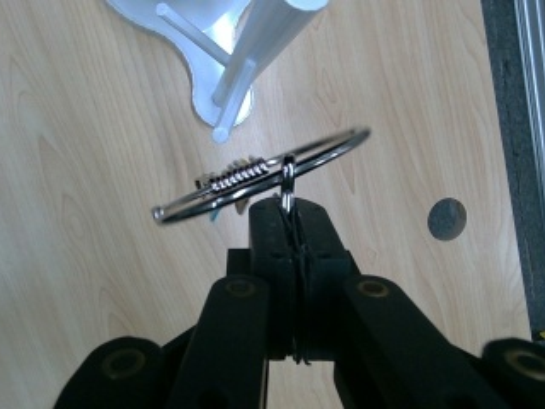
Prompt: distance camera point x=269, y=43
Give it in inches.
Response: 5.7

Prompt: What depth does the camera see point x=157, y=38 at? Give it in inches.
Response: 13.3

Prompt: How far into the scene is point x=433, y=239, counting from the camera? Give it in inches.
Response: 17.2

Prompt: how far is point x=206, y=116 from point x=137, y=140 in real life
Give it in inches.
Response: 2.8

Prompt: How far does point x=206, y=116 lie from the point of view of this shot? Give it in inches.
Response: 13.8

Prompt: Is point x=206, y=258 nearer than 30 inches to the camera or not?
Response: yep

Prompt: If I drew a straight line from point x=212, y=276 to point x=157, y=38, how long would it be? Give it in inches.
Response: 9.3

